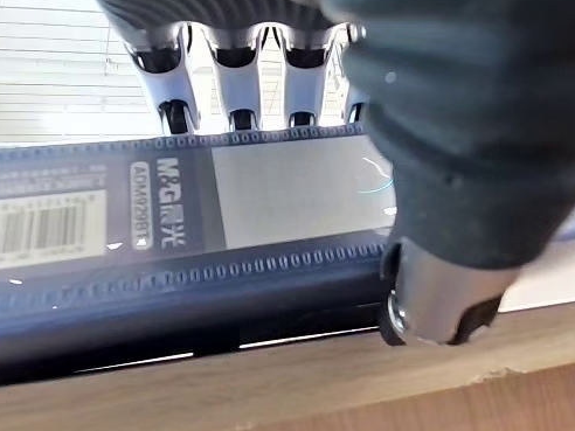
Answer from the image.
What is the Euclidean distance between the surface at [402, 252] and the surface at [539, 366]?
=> 6.1 cm.
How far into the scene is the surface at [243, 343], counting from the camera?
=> 8.7 cm.
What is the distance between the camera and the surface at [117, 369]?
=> 7.7 cm.
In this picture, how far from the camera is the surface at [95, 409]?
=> 8.3 cm.
